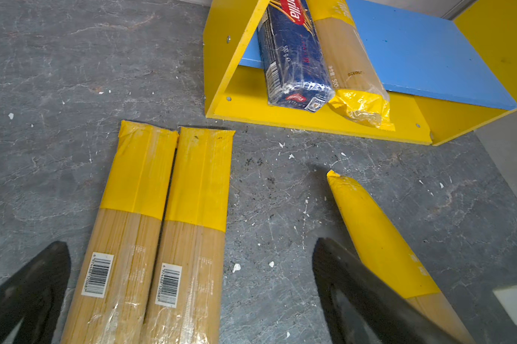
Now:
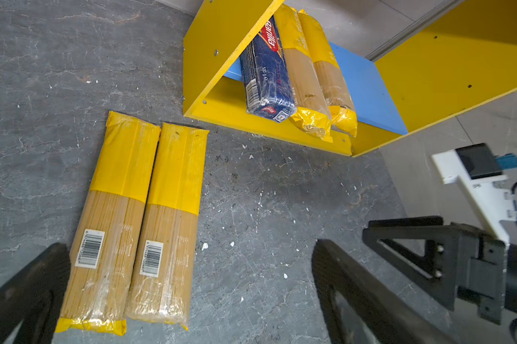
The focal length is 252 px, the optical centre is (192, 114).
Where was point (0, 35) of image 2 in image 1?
[17, 58]
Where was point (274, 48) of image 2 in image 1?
[299, 22]
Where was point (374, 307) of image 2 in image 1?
on the gripper
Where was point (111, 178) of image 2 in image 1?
[122, 193]
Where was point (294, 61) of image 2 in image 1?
[331, 33]
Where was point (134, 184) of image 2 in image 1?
[147, 199]
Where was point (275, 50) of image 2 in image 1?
[300, 24]
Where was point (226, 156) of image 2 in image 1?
[258, 158]
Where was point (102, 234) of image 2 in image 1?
[110, 258]
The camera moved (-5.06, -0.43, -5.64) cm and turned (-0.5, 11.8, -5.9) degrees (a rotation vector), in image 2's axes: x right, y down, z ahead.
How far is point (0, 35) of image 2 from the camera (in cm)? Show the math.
Match in image 1: (17, 58)
Lens distortion: small
Without the rotation = (17, 58) rotated by (0.5, -11.8, 5.9) degrees = (-66, 21)
Parallax in x = -66 − 0 = -66 px
Pixels from centre = -66 − 192 = -258 px
Depth = (focal length × move right − pixels from centre × move ahead) ÷ parallax = (252 × (-5.06) − (-258) × (-5.64)) ÷ (-66) = (-1275.12 − 1455.12) ÷ (-66) = -2730.24 ÷ (-66) = 41.4 cm
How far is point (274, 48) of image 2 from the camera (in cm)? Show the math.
Match in image 1: (299, 22)
Lens distortion: small, but non-square pixels can throw off triangulation
Estimated depth ≈ 39.5 cm
